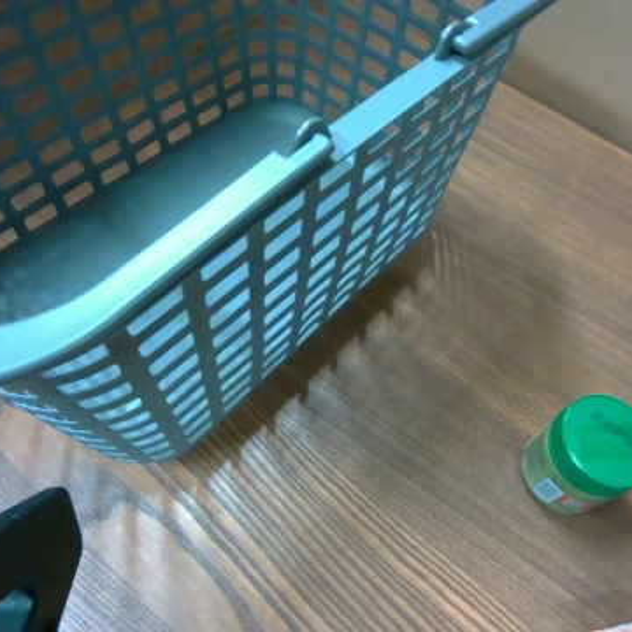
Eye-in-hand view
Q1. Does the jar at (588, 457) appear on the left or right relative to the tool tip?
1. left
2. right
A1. 2.

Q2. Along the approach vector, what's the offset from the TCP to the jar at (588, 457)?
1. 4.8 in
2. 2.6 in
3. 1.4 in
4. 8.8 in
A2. 4.

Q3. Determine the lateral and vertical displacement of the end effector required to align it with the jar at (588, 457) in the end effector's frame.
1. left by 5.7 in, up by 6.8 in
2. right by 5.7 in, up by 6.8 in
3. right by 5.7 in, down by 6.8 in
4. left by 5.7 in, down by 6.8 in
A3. 3.

